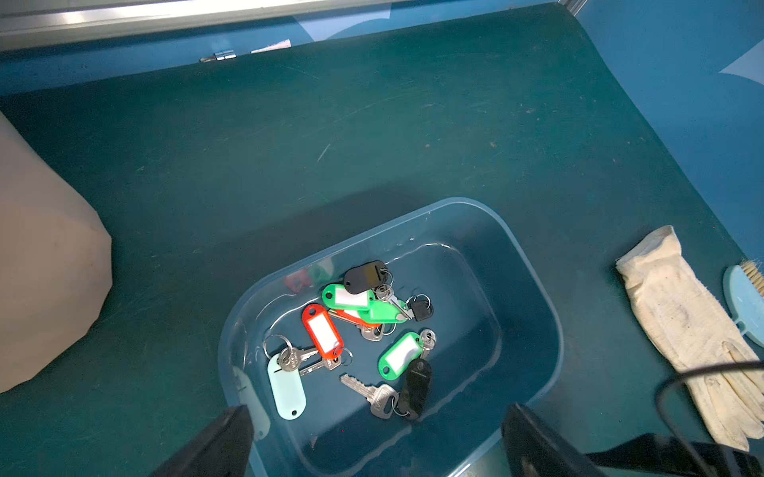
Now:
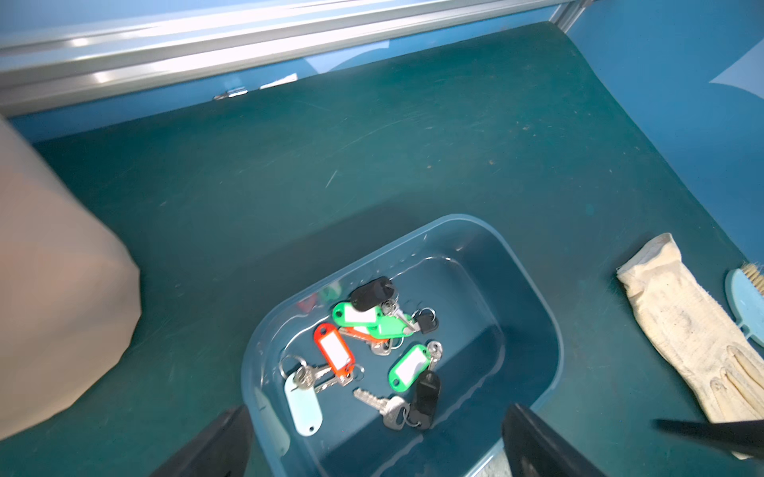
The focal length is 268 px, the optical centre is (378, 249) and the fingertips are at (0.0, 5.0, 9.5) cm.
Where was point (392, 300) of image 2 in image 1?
[386, 285]
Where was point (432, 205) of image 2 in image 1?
[431, 186]
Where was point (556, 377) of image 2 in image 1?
[554, 374]
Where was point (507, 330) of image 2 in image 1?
[505, 322]
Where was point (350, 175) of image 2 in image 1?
[344, 149]
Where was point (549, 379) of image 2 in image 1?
[547, 376]
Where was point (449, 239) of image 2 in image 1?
[449, 225]
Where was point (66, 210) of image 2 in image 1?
[34, 167]
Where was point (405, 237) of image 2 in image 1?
[402, 218]
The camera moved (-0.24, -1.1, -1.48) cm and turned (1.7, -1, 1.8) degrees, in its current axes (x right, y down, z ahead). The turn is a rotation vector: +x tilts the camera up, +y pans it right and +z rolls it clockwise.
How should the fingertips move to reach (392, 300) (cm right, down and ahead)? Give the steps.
In image 1: (386, 285)
Lens distortion: small, but non-square pixels can throw off triangulation
Depth by eye ~ 26.4 cm
Right of the camera ~ 1.4 cm
Down from the camera ~ 4.7 cm
Offset = (right, down, depth) - fingertips = (1.4, 4.7, 26.4) - (0.0, 5.0, 9.5) = (1.4, -0.3, 16.9) cm
Between the fingers? no
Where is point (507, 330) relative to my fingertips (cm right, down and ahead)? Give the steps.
In image 1: (505, 322)
Lens distortion: small
With the camera's turn undone = (505, 322) rotated by (-1.7, 1, -1.8) degrees = (514, 327)
Disparity in x = 514 - 507 = 7 px, too small to triangulate
Depth by eye ~ 27.9 cm
Right of the camera ~ 13.5 cm
Down from the camera ~ 7.8 cm
Offset = (right, down, depth) - fingertips = (13.5, 7.8, 27.9) - (0.0, 5.0, 9.5) = (13.5, 2.8, 18.4) cm
Between the fingers? no
